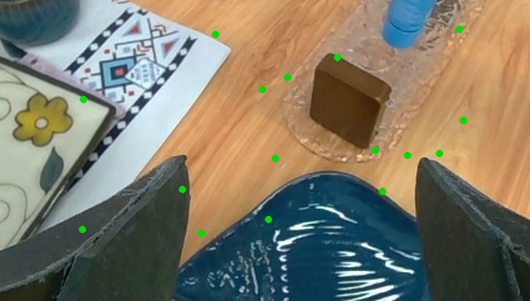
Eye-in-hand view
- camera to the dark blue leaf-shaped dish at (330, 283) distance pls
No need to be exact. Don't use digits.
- sixteen inches
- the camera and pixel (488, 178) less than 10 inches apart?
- no
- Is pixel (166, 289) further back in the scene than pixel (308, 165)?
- no
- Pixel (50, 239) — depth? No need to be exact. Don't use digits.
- four inches
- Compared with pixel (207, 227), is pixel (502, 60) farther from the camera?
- yes
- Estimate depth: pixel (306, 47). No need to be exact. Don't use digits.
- twenty-one inches
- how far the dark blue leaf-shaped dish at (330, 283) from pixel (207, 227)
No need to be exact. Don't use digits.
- four inches
